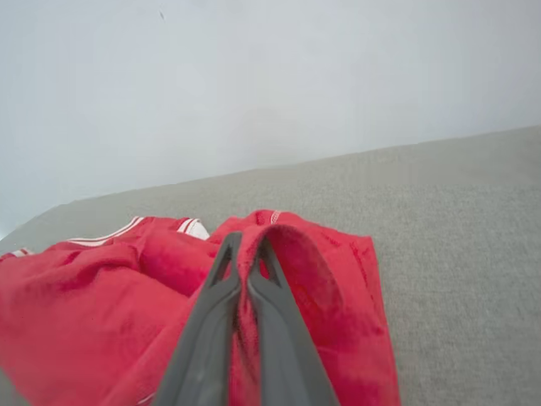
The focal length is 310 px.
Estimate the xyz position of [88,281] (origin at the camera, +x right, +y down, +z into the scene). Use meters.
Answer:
(-0.131, 0.056, 0.211)

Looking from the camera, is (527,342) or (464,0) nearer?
(527,342)

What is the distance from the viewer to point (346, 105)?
1.878ft

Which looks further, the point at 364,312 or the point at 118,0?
the point at 118,0

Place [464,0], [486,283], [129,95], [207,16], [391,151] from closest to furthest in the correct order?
[486,283] < [391,151] < [464,0] < [207,16] < [129,95]

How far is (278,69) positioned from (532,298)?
0.508 metres

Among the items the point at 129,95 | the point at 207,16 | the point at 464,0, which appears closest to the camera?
the point at 464,0

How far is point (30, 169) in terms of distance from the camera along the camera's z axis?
0.825 meters

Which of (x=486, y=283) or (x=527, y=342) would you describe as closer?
(x=527, y=342)

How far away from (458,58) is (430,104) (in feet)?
0.243

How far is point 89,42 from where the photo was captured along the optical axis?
24.37 inches

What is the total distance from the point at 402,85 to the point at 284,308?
0.558 metres

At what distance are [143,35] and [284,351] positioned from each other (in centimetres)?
67.6

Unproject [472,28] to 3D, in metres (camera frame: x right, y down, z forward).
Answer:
(0.298, -0.256, 0.480)

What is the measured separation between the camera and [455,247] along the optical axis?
0.719 feet

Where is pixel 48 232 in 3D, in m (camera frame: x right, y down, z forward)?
(-0.380, 0.049, 0.504)

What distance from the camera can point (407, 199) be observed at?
0.285m

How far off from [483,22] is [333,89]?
0.229m

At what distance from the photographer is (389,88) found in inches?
21.42

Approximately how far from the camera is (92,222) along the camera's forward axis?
18.76 inches

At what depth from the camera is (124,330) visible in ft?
0.582

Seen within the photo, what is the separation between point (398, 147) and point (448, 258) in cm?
22.0

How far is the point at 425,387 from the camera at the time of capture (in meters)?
0.149
